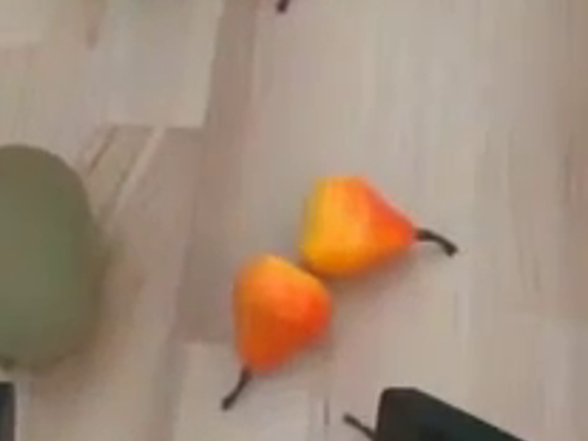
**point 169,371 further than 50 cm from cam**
no

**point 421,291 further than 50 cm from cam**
no

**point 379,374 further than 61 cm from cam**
no

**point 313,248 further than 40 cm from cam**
no

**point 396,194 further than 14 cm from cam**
yes

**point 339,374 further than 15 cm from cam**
yes

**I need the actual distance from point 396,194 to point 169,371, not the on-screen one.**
9.5 cm

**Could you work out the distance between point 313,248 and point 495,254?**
6.2 cm

